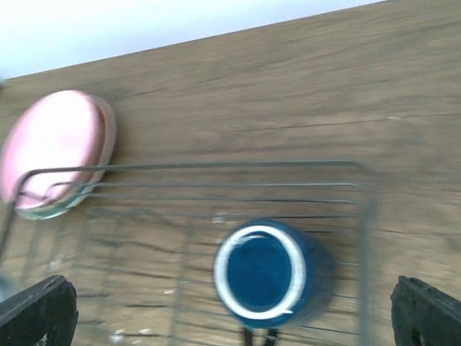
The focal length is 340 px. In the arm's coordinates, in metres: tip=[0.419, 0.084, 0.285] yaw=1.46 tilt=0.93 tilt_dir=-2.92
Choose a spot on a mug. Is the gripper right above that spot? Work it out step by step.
Mug: at (273, 272)
Spot straight below the gripper: (344, 318)
Gap right in the image ~ -0.037 m
Gap up in the image ~ 0.030 m
Image right, in the arm's axes = (cos(yaw), sin(yaw)) = (cos(1.46), sin(1.46)) = (0.111, 0.994)
Image up, in the arm's axes = (-sin(yaw), cos(yaw)) = (-0.994, 0.111)
Move = gap right * image right + gap up * image up = -0.037 * (0.111, 0.994) + 0.030 * (-0.994, 0.111) = (-0.034, -0.033) m
Target = tip + move = (0.419, 0.084) + (-0.034, -0.033) = (0.385, 0.051) m
Length of the move = sqrt((-0.034)**2 + (-0.033)**2) = 0.047 m
Lined up (within 0.02 m)? 0.047 >= 0.02, so no
